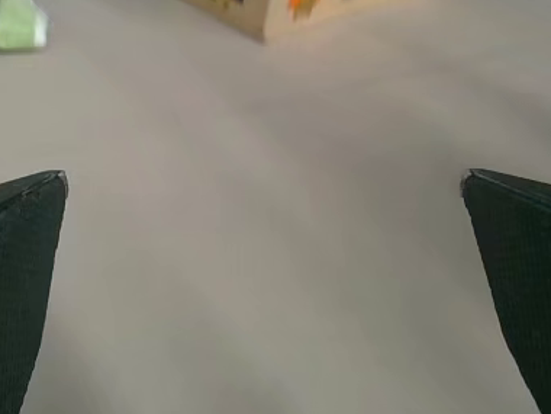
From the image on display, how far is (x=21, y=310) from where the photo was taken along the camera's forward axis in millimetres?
78

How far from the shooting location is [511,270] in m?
0.092

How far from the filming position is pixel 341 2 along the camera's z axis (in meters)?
0.524

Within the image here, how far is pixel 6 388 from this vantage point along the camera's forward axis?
0.073 m

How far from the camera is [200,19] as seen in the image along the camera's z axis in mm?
502

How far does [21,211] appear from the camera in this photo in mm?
78

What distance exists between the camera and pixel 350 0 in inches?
20.97

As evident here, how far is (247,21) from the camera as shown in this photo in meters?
0.485
